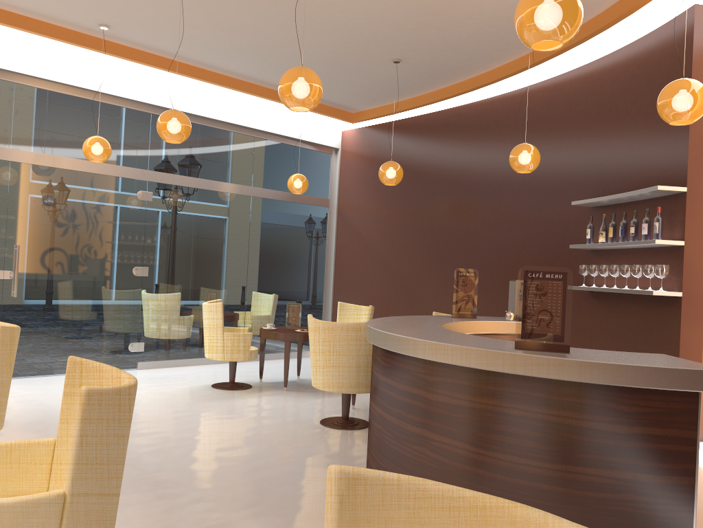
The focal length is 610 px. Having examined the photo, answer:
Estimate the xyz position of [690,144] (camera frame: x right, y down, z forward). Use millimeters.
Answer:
(2807, -991, 5034)

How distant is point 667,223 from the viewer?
207 inches

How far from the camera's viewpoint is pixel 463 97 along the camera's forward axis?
27.2 ft

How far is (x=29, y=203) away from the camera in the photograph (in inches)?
280

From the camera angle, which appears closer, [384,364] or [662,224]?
[384,364]

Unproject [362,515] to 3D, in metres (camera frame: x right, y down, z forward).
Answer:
(0.02, 0.54, 1.30)

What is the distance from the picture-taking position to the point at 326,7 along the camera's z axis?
19.5 ft

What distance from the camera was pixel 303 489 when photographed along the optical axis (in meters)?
3.98

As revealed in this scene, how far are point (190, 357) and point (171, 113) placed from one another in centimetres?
427

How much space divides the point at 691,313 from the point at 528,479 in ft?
9.85

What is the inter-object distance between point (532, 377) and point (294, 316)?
503cm

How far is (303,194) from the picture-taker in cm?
987

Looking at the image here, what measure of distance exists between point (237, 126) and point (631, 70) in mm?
5370

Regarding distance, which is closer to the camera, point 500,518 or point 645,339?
point 500,518

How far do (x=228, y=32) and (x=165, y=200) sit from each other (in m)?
2.56

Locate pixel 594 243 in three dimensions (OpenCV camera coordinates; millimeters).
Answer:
(2356, -197, 5912)

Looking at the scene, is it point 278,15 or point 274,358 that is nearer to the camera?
point 278,15

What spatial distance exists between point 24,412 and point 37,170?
3.01 metres

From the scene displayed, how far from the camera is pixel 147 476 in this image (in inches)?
160

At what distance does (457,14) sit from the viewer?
5.94 m

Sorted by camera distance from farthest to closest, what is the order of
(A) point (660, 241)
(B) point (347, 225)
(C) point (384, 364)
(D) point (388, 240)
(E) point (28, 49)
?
(B) point (347, 225) > (D) point (388, 240) > (E) point (28, 49) > (A) point (660, 241) > (C) point (384, 364)

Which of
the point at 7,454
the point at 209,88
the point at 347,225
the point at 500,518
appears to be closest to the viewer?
the point at 500,518

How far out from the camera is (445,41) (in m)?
6.65
